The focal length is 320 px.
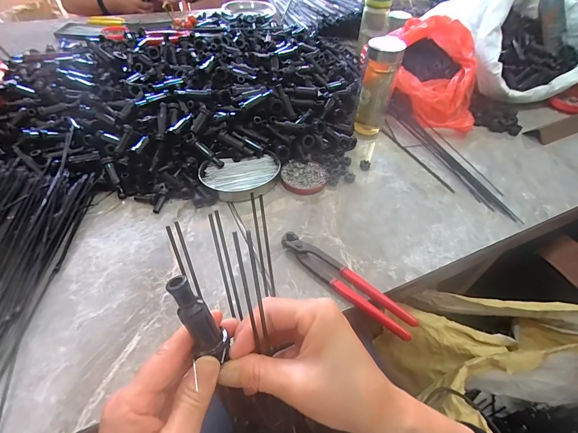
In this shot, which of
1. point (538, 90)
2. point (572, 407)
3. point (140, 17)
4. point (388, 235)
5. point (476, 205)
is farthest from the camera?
point (140, 17)

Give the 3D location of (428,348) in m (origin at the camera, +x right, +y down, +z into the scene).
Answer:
(0.237, 0.225, 0.546)

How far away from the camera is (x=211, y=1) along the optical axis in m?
1.689

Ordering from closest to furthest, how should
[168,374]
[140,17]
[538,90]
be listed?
[168,374], [538,90], [140,17]

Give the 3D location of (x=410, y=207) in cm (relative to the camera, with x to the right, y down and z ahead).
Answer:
(20.1, -1.4, 53.1)

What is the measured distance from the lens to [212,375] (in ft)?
0.711

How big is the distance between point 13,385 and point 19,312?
0.246ft

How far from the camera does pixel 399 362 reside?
576 mm

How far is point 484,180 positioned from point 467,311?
0.236m

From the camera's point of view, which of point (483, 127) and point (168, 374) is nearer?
point (168, 374)

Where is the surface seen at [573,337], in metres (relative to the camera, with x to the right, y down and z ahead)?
(0.485, 0.207, 0.547)

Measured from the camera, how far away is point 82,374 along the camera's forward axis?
331 mm

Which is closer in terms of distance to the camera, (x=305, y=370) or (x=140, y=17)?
(x=305, y=370)

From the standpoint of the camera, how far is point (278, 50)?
66.8cm

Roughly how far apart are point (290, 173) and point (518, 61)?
655mm

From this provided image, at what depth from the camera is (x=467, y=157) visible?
2.088 feet

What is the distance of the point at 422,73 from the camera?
0.784m

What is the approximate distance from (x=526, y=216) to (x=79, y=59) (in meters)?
0.887

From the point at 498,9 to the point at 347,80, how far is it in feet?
1.205

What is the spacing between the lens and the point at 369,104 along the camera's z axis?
2.032ft

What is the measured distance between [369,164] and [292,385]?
1.480ft

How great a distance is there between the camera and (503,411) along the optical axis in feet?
2.050

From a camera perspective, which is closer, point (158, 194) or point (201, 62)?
point (158, 194)
